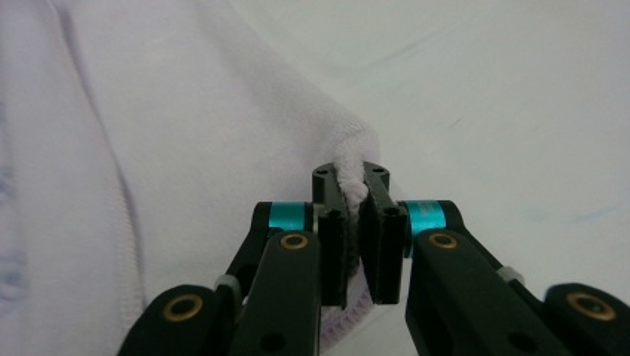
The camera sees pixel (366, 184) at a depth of 9.9 centimeters.
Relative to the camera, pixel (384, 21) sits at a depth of 21.7 centimeters.
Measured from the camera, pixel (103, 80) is 19.1 centimeters away.
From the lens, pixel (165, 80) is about 18.7 centimeters away.
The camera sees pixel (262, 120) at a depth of 17.6 centimeters.
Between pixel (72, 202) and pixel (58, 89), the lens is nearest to pixel (72, 202).
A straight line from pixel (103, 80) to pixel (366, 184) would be 17.9 centimeters long.
